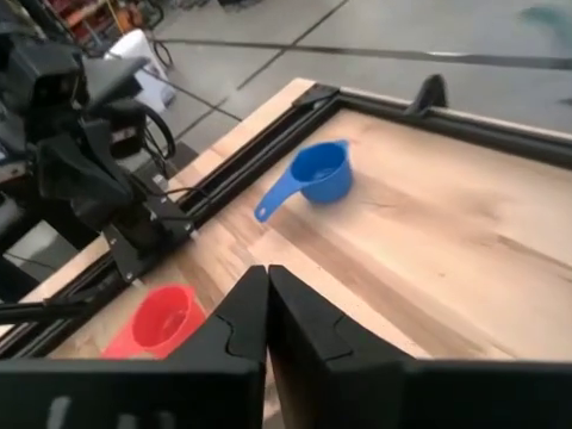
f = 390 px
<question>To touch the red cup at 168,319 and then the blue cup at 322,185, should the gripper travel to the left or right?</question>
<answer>Right.</answer>
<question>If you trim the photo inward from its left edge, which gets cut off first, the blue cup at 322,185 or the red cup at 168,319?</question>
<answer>The red cup.</answer>
